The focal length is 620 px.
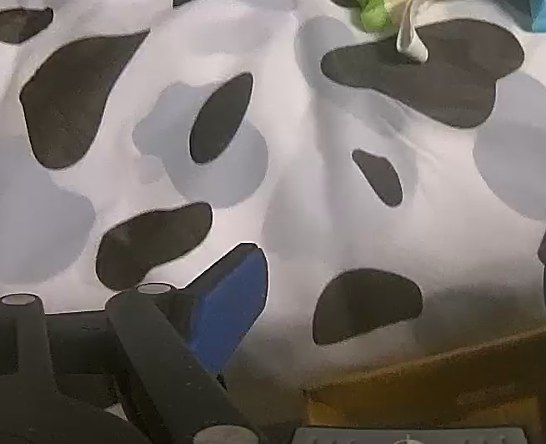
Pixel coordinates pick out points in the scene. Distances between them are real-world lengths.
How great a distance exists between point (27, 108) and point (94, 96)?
41mm

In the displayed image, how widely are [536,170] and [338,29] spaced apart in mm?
133

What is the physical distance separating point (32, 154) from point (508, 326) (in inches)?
9.82

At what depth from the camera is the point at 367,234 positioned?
277 mm

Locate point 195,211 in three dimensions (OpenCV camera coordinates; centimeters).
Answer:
(-3.6, -0.4, 29.0)

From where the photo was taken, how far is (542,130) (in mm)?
283

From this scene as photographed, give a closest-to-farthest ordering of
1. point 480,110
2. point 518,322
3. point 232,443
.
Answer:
point 232,443 → point 518,322 → point 480,110

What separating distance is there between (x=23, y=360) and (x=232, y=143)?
22.5cm

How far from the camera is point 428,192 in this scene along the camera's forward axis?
0.921ft

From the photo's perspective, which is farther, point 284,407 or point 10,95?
point 10,95

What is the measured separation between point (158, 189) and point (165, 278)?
4.3cm

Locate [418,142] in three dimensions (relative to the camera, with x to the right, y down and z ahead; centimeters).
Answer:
(6.9, -3.8, 28.9)

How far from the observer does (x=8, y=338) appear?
0.093 m

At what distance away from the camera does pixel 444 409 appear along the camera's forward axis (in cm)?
27.6

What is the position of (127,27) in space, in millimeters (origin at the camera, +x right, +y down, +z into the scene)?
(-89, -109, 347)

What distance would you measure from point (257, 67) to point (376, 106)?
2.70 inches

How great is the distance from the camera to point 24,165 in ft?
1.004

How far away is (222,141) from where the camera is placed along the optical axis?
0.986ft

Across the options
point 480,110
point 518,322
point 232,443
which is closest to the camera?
point 232,443

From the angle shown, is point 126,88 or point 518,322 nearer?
point 518,322

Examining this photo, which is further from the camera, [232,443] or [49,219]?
[49,219]

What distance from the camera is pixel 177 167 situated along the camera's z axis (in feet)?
0.981

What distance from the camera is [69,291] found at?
28.6 centimetres
